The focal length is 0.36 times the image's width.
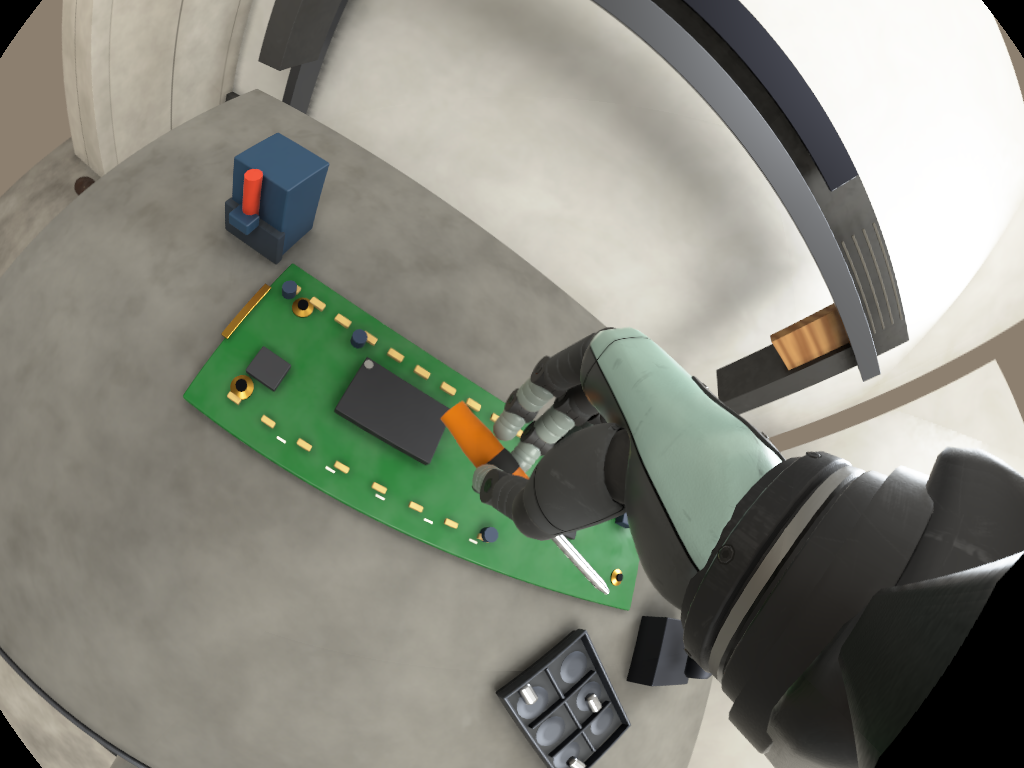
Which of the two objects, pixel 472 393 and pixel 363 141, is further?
pixel 363 141

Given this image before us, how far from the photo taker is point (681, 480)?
0.237ft

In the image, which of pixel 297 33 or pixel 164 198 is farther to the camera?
pixel 297 33

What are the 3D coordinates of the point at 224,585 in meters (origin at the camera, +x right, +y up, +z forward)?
(-0.207, -0.145, 0.177)

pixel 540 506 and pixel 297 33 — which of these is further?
pixel 297 33

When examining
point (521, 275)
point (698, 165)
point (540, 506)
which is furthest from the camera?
point (698, 165)

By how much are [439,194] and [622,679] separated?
1.57 meters

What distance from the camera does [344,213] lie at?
0.35 metres

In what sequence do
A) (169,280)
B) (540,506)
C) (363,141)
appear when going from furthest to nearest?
(363,141)
(169,280)
(540,506)

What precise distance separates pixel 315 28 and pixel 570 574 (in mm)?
1292

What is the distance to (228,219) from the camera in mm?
246

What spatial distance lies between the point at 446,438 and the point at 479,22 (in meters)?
1.26

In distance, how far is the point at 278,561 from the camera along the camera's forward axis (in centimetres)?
20.9

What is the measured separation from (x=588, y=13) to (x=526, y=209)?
2.551 feet

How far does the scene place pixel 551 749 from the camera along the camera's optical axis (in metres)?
0.24

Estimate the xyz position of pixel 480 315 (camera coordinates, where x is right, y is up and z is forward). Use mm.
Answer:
(-36, 77, 407)

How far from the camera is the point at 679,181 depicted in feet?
3.34

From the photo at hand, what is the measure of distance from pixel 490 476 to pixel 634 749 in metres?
0.49

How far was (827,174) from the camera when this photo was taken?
16.95 inches

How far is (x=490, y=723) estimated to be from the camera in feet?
0.77

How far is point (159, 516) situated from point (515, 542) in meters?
0.31

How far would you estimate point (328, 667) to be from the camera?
0.19 meters

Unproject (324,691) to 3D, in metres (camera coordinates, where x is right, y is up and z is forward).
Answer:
(-0.143, -0.234, 0.182)
